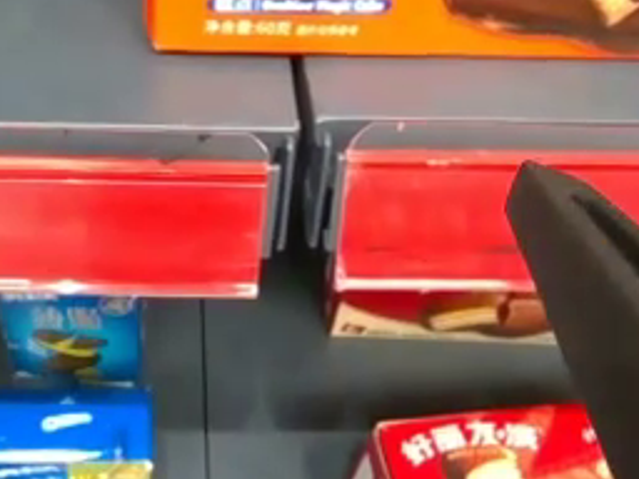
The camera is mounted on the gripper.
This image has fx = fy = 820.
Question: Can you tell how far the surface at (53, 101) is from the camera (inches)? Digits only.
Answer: 8.4

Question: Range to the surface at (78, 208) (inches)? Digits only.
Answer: 8.4

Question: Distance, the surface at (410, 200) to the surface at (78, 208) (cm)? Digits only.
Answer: 8.9

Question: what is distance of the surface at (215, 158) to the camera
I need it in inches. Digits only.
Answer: 8.5

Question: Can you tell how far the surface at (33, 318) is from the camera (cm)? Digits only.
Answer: 51.1

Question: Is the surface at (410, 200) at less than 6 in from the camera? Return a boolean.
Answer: False

